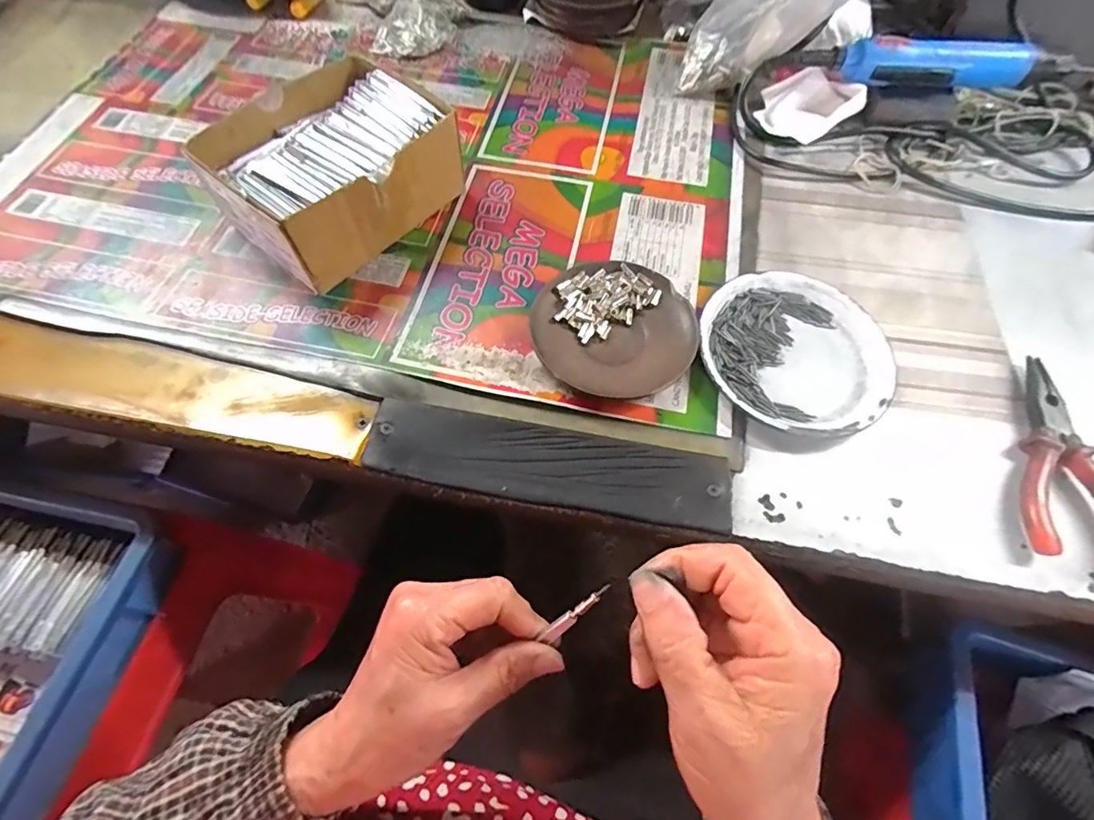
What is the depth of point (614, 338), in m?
0.352
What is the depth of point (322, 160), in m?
0.351
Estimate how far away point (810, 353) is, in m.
0.350
